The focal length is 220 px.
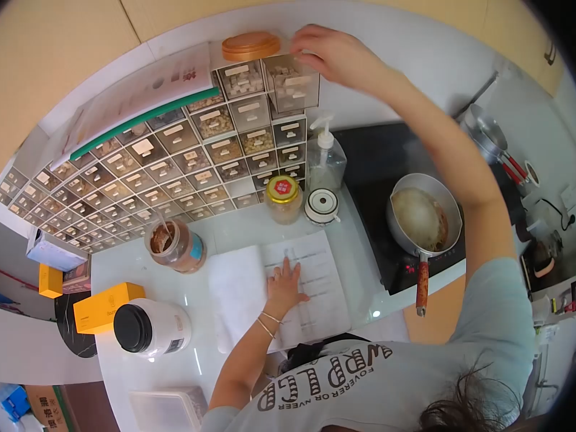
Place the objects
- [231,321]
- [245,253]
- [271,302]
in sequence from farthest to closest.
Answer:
[245,253]
[231,321]
[271,302]

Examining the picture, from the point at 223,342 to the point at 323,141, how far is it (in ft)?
1.98

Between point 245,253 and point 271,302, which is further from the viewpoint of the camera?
point 245,253

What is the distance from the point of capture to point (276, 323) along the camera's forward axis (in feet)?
1.44

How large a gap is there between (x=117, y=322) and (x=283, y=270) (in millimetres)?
464

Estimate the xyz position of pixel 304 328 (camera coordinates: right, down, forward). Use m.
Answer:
(0.051, 0.300, 0.540)

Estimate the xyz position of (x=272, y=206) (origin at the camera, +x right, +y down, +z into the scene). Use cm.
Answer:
(-4.0, -2.5, 59.0)

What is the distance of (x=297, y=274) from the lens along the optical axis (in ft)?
1.91

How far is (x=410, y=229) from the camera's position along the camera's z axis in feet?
1.72

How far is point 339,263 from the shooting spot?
0.61 m

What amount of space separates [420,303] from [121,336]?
67.7cm

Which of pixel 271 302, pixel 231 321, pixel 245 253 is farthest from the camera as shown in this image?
pixel 245 253

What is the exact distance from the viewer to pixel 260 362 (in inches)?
14.36

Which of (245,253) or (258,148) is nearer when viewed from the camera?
(258,148)

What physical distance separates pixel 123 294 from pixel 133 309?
0.583 feet

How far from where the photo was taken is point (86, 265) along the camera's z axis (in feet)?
2.00

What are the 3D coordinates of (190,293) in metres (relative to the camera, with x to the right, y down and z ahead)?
(-0.283, 0.229, 0.578)

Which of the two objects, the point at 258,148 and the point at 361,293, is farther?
the point at 361,293

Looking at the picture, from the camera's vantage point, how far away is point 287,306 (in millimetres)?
474

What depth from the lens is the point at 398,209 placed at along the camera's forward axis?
56.0 centimetres

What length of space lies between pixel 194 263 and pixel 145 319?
9.05 inches

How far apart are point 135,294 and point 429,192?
0.95 meters

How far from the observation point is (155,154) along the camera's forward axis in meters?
0.41
